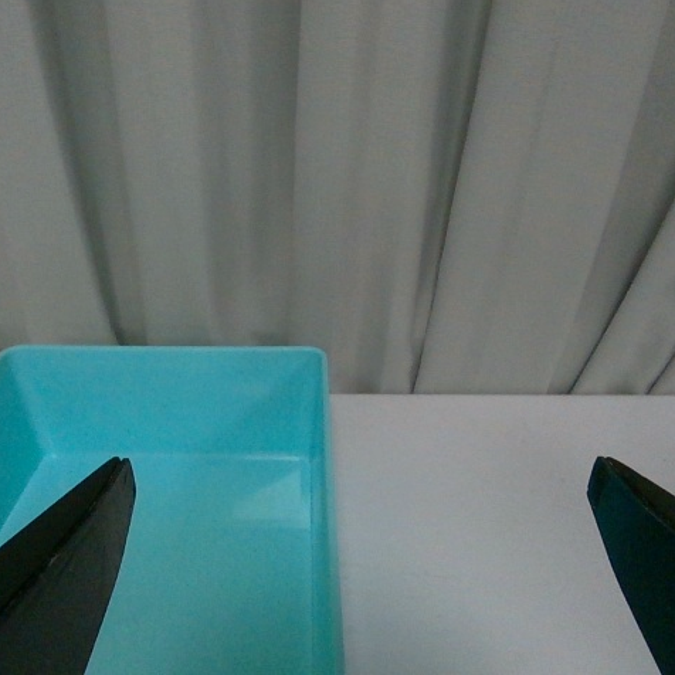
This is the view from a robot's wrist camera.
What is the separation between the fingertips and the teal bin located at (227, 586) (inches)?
My estimate: 12.0 inches.
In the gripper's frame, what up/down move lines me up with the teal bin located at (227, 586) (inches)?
It's 9.9 inches down in the gripper's frame.
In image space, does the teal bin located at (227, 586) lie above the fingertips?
No.
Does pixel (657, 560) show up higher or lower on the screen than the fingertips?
In the picture, pixel (657, 560) appears lower than the fingertips.
